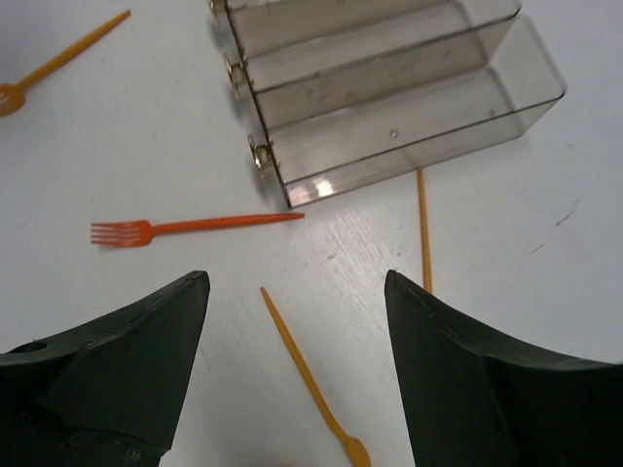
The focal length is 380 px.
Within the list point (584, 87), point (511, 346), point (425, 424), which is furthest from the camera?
point (584, 87)

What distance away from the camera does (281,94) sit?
0.980 feet

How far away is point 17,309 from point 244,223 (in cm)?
20.6

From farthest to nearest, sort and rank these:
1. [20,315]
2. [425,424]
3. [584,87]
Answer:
1. [584,87]
2. [20,315]
3. [425,424]

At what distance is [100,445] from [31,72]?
42.6 centimetres

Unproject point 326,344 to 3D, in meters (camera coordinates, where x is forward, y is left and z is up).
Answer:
(0.302, -0.012, -0.084)

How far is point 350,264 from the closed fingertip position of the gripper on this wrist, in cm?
17.2

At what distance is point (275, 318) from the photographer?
1.007ft

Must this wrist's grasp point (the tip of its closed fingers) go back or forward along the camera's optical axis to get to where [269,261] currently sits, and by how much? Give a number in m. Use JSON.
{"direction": "forward", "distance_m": 0.170}

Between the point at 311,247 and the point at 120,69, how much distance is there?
25.9cm

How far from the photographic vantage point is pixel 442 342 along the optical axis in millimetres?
88

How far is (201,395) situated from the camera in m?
0.297

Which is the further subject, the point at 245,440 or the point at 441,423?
the point at 245,440

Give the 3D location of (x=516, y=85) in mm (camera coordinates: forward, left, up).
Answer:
(331, -179, 135)

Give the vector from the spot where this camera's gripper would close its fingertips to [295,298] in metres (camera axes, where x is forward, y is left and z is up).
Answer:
(0.162, 0.007, -0.032)

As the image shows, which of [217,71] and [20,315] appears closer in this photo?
[20,315]

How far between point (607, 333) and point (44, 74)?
0.554m

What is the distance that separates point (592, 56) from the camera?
35.1 centimetres

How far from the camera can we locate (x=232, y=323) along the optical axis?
30.9 centimetres

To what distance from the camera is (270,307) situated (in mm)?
309

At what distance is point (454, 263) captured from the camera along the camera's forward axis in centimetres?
31.3

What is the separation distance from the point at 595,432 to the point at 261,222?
29.3cm

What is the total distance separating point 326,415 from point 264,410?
0.048 metres

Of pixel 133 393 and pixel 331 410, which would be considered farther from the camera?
pixel 331 410

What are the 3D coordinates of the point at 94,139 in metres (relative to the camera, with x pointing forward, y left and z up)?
(0.352, 0.202, 0.093)

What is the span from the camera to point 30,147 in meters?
0.353

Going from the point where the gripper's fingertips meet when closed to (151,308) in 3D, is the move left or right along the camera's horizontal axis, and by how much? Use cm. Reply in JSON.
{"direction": "left", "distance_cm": 3.7}
